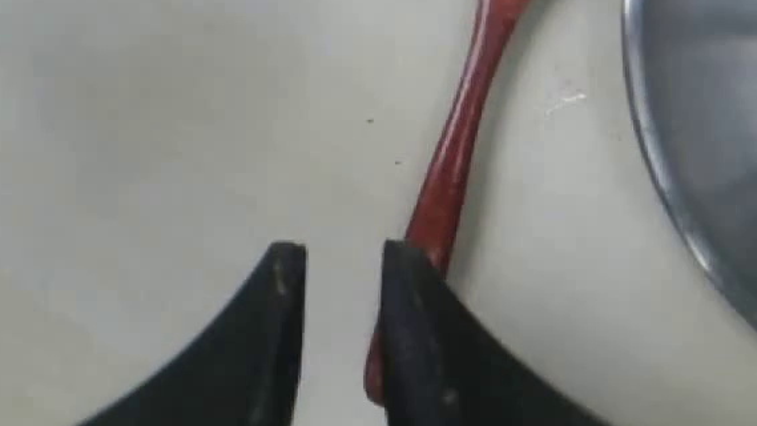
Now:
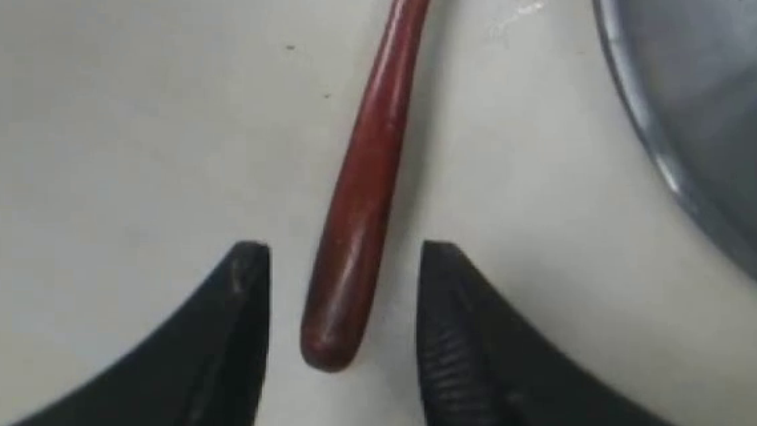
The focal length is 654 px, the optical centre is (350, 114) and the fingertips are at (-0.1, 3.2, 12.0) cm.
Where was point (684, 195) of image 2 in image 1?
[712, 270]
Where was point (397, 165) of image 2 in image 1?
[456, 225]
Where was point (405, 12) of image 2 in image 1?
[468, 97]
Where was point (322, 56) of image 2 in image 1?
[395, 130]
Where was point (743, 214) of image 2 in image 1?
out of view
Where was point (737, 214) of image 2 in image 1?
out of view
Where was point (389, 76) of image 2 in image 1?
[452, 149]
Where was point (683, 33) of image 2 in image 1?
[707, 126]
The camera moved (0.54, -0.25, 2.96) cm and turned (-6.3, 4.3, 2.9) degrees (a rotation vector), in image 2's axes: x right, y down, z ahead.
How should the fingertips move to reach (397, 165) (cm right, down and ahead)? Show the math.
Match in image 1: (456, 225)
Lens distortion: small
With the camera's turn undone = (456, 225) rotated by (6.3, -4.3, -2.9) degrees = (409, 147)
Disparity in y = 147 - 165 = -18 px
Pixels from centre = 147 - 114 = 33 px
Depth = (focal length * move down - pixels from centre * move ahead) / disparity = (654 * (-0.25) - 33 * 2.96) / (-18) = (-163.5 - 97.68) / (-18) = -261.18 / (-18) = 14.5 cm
Right of the camera = (x - centre x) * depth / focal length = (397 - 350) * 14.5 / 654 = 1.0 cm
Down from the camera = (y - centre y) * depth / focal length = (165 - 114) * 14.5 / 654 = 1.1 cm
From the fingertips = (right, down, depth) - fingertips = (1.0, 1.1, 14.5) - (-0.1, 3.2, 12.0) = (1.1, -2.1, 2.5) cm
If I closed now, would that point be between the fingertips? no
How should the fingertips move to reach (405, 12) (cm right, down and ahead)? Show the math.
Match in image 1: (468, 97)
Lens distortion: small
With the camera's turn undone = (468, 97) rotated by (6.3, -4.3, -2.9) degrees = (416, 20)
Disparity in x = 416 - 405 = 11 px
Pixels from centre = 416 - 350 = 66 px
Depth = (focal length * move right - pixels from centre * move ahead) / disparity = (654 * 0.54 - 66 * 2.96) / 11 = (353.16 - 195.36) / 11 = 157.8 / 11 = 14.3 cm
Right of the camera = (x - centre x) * depth / focal length = (405 - 350) * 14.3 / 654 = 1.2 cm
Down from the camera = (y - centre y) * depth / focal length = (12 - 114) * 14.3 / 654 = -2.2 cm
From the fingertips = (right, down, depth) - fingertips = (1.2, -2.2, 14.3) - (-0.1, 3.2, 12.0) = (1.3, -5.4, 2.3) cm
If I closed now, would that point be between the fingertips? no
